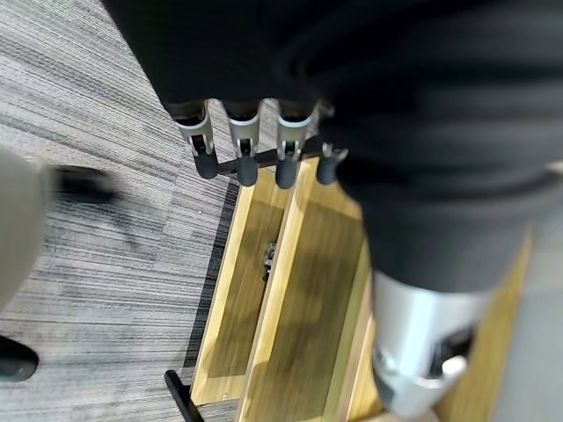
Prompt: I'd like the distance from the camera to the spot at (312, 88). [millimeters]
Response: 64 millimeters

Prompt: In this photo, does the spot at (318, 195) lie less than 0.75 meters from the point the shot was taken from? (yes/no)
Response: yes

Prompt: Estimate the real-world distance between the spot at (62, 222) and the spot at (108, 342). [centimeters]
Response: 25.0 centimeters

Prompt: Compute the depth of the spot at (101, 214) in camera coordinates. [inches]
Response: 20.7 inches

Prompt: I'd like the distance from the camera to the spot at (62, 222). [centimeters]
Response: 49.1 centimeters

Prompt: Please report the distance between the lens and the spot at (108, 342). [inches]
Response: 21.7 inches

